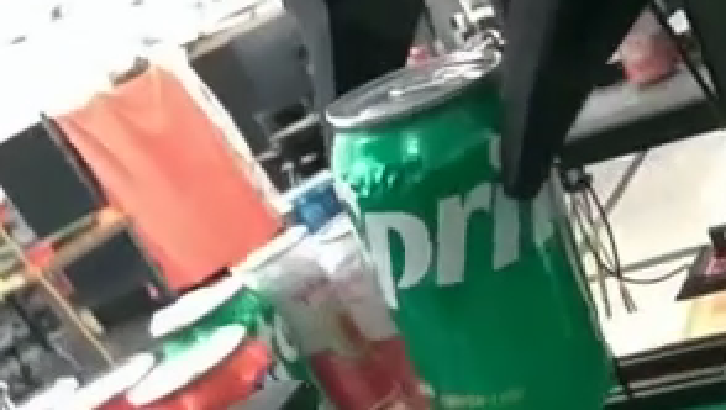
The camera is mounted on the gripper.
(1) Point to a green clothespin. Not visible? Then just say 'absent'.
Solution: absent
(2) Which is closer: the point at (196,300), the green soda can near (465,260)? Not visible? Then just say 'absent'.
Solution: Closer: the green soda can near (465,260)
